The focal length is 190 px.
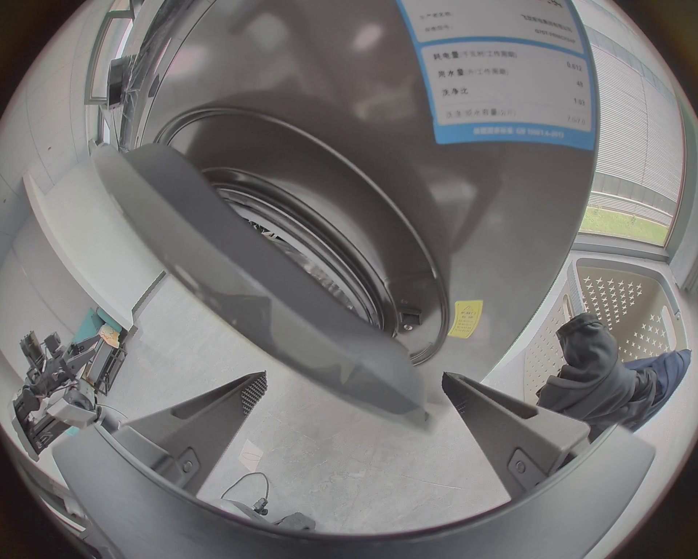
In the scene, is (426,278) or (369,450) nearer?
(426,278)

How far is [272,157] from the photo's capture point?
92mm

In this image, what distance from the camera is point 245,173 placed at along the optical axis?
4.30 inches

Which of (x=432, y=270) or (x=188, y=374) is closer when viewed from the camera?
(x=432, y=270)

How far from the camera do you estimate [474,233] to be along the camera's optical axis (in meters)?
0.08

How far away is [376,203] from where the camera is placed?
0.09m

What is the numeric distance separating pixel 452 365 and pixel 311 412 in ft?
1.78

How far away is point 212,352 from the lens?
896 millimetres

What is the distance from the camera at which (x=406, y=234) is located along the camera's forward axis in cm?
9.9

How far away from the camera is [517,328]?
0.377 feet

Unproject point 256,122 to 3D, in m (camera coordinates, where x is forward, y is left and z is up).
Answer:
(0.076, 0.049, 0.083)

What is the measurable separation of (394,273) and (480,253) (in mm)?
58

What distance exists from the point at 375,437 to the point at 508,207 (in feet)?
2.00

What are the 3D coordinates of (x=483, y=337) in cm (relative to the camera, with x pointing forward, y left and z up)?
(13.8, -11.6, -5.0)

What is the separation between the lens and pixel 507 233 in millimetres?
72

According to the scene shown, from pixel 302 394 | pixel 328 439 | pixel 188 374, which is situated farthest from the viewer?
pixel 188 374

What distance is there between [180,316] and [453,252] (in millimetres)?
1800
